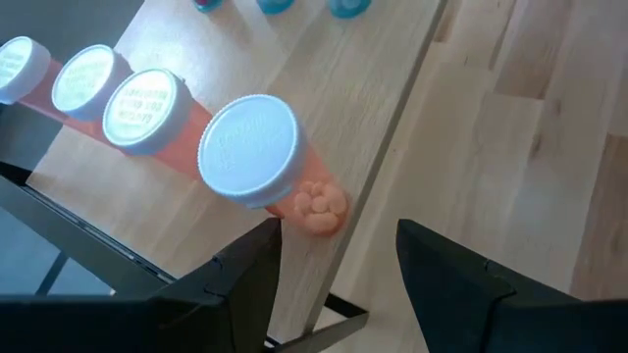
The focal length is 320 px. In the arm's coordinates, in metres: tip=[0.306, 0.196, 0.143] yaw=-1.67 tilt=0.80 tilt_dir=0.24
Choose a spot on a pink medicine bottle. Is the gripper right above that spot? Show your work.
Pink medicine bottle: at (262, 168)
Spot straight below the gripper: (351, 239)
Gap right in the image ≈ -0.008 m
Gap up in the image ≈ 0.007 m
Image right, in the arm's axes = (cos(yaw), sin(yaw)) = (cos(-1.67), sin(-1.67)) = (-0.099, -0.995)
Image up, in the arm's axes = (-sin(yaw), cos(yaw)) = (0.995, -0.099)
Move = gap right × image right + gap up × image up = -0.008 × (-0.099, -0.995) + 0.007 × (0.995, -0.099) = (0.008, 0.007) m
Target = tip + move = (0.306, 0.196) + (0.008, 0.007) = (0.314, 0.203) m
Distance to move = √(0.008² + 0.007²) = 0.011 m
Lined up (within 0.02 m)? 0.011 < 0.02, so yes
